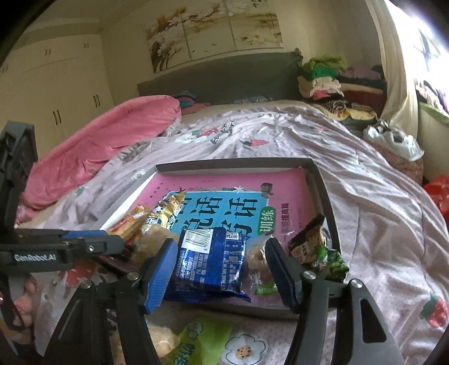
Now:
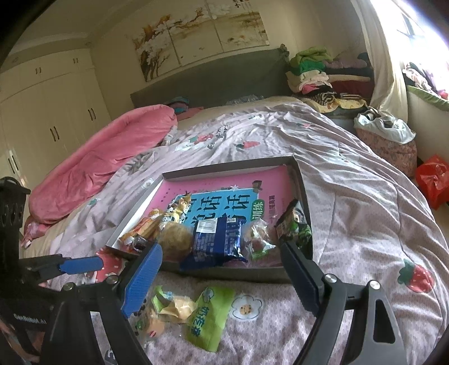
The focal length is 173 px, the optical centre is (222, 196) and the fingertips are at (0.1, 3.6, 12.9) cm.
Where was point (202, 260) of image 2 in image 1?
[187, 291]
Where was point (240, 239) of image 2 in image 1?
[243, 263]
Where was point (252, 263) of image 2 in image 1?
[258, 299]
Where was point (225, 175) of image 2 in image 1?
[228, 173]
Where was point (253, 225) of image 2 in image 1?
[262, 244]
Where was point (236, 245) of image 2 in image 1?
[238, 276]
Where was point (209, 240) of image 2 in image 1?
[200, 264]
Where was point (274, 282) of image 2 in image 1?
[285, 320]
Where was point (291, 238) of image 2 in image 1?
[318, 270]
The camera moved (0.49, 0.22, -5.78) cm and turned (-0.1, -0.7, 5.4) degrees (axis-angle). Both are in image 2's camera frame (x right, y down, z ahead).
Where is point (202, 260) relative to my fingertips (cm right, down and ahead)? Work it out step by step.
Match in image 1: (187, 291)
Lens distortion: too large to triangulate
Depth by eye ≈ 16.8 cm
Right of the camera ≈ -2.0 cm
Down from the camera ≈ 6.6 cm
From the fingertips = (right, down, depth) − fingertips = (-2.0, 6.6, 16.8) − (0.1, 3.6, 12.9) = (-2.1, 3.0, 3.9) cm
Would the fingertips close on that exact spot? no
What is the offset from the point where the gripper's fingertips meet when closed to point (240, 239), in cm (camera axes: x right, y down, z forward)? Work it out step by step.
Match in image 1: (243, 263)
Lens distortion: too large to triangulate
Depth by eye ≈ 17.8 cm
Right of the camera = (x − centre x) × depth ÷ focal length = (240 − 222) × 17.8 ÷ 173 = 1.9 cm
Down from the camera = (y − centre y) × depth ÷ focal length = (239 − 196) × 17.8 ÷ 173 = 4.4 cm
From the fingertips = (right, down, depth) − fingertips = (1.9, 4.4, 17.8) − (0.1, 3.6, 12.9) = (1.8, 0.8, 4.9) cm
Would the fingertips close on that exact spot? no
